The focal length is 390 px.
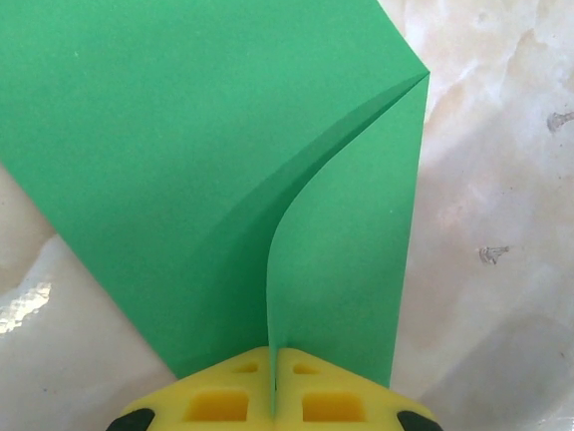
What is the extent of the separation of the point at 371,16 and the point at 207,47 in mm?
45

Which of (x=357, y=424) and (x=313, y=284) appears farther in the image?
(x=313, y=284)

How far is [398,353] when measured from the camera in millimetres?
108

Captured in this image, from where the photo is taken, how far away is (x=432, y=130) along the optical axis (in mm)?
113

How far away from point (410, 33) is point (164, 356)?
0.105m

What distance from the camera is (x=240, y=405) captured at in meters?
0.071

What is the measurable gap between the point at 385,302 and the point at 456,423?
4.7 centimetres

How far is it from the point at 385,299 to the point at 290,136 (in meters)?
0.050

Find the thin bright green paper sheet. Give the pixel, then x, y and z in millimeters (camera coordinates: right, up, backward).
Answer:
(180,133), at (-23, 18, -85)

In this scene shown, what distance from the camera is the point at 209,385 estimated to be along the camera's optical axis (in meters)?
0.071

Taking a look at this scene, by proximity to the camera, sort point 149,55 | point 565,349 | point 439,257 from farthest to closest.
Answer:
point 565,349, point 439,257, point 149,55

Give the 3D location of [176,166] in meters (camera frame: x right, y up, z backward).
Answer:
(-0.024, 0.011, -0.085)

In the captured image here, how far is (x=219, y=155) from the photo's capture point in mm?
89

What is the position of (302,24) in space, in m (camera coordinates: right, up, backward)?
(0.004, 0.046, -0.096)

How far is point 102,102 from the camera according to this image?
7.9 centimetres

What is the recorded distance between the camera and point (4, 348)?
0.236ft

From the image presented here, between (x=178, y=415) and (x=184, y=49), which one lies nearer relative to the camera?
(x=178, y=415)

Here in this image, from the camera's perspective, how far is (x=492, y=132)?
0.402 feet
